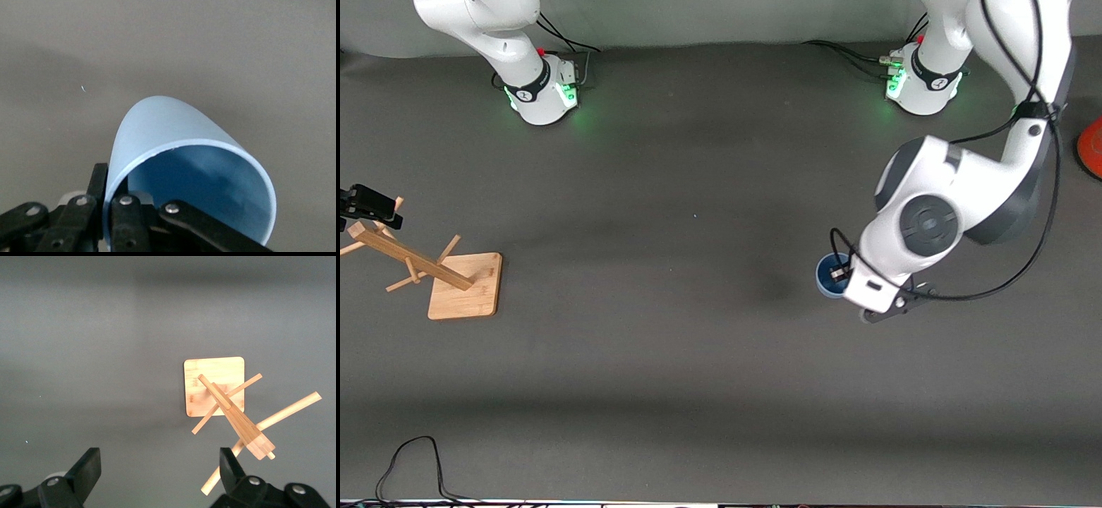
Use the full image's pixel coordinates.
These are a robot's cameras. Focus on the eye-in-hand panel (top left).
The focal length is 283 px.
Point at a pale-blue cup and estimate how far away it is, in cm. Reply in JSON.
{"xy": [185, 176], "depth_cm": 19.8}
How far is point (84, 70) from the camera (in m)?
0.357
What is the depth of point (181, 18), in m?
0.334
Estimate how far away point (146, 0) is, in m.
0.329
